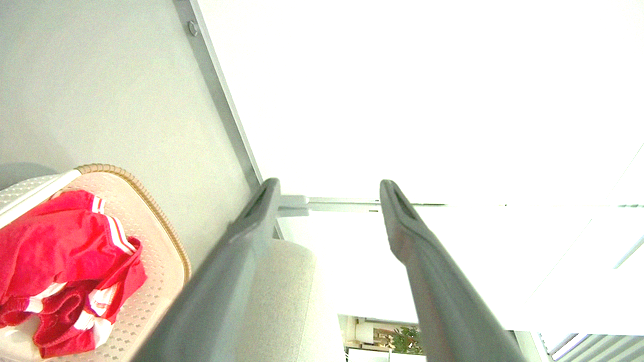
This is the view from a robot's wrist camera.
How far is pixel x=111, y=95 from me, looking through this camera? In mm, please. 440mm
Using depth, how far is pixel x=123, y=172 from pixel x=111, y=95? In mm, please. 233mm
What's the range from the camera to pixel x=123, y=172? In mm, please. 312mm
